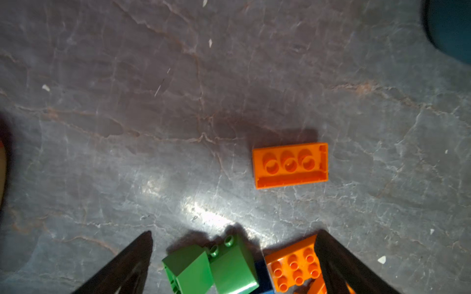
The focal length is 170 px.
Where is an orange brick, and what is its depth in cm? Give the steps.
Pixel: (292, 164)
Edges: (254, 169), (327, 161)
Apparent size = sqrt((327 - 254)^2 + (169 - 161)^2) = 73 px
Actual size: about 6.4 cm
Distance from the camera = focal length * actual size / apparent size = 170 * 6.4 / 73 = 14.9 cm
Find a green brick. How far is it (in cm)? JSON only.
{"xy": [187, 263], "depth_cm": 13.7}
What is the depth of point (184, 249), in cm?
15.4
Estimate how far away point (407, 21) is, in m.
0.146
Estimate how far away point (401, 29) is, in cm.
14.7
